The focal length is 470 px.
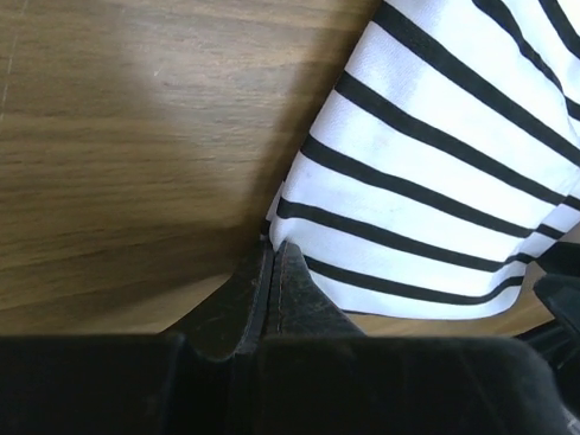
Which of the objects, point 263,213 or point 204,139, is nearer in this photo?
point 204,139

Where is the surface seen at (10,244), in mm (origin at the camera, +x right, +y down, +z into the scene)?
(-64, 6, 106)

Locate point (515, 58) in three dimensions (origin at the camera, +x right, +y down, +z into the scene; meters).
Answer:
(0.074, -0.052, 0.148)

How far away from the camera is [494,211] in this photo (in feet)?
0.634

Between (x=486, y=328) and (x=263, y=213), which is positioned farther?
(x=486, y=328)

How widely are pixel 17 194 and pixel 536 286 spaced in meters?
0.230

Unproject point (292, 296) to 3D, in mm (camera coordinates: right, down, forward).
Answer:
(1, 16, 96)

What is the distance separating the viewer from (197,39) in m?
0.101

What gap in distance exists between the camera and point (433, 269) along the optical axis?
193 millimetres

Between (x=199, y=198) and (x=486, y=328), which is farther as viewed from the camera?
(x=486, y=328)

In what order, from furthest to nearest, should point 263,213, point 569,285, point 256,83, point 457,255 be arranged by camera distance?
1. point 569,285
2. point 457,255
3. point 263,213
4. point 256,83

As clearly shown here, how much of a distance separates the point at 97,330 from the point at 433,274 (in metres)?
0.130

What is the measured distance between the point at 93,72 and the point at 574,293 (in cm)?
22.8

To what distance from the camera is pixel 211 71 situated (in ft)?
0.353

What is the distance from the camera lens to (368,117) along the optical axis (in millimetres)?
132

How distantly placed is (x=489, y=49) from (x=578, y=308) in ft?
0.487

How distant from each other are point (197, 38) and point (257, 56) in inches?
0.64

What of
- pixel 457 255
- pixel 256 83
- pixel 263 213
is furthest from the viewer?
pixel 457 255

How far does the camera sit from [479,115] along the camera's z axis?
0.155m

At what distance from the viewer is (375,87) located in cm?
12.8

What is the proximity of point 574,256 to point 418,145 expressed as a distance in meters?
0.178

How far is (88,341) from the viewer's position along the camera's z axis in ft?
0.114

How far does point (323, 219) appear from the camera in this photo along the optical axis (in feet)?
0.485
